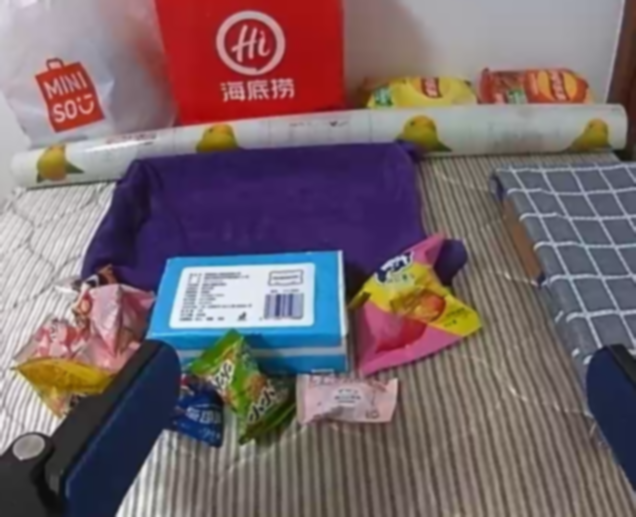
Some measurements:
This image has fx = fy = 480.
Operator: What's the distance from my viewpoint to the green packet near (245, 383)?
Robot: It's about 336 mm away.
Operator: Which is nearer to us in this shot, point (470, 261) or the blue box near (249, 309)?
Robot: The blue box near (249, 309), by the look of it.
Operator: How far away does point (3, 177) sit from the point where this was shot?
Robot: 803 mm.
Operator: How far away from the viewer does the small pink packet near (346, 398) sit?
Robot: Approximately 347 mm.
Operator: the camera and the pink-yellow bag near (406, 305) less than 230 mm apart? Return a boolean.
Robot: false
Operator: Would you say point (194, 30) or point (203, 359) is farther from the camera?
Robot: point (194, 30)
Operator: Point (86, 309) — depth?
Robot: I'd estimate 373 mm.
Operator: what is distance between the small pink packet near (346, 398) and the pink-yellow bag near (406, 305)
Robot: Close to 89 mm.
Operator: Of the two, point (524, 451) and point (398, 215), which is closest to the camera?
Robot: It's point (524, 451).
